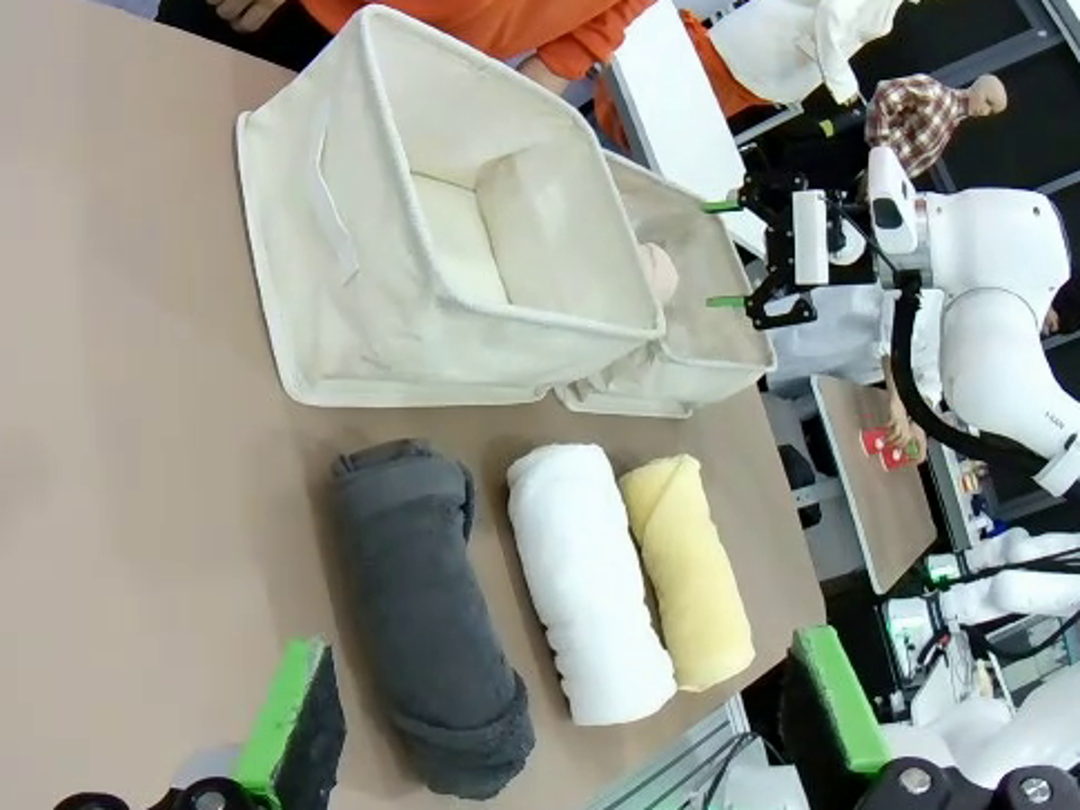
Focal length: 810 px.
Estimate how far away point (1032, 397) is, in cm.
57.5
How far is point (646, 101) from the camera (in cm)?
132.0
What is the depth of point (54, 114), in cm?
38.5
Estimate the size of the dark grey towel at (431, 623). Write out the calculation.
Real span ≈ 21.1 cm
Opposite edges: (386, 443), (476, 797)
Apparent span = √((476 - 386)² + (797 - 443)²) = 365 px
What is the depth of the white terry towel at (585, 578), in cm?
58.5
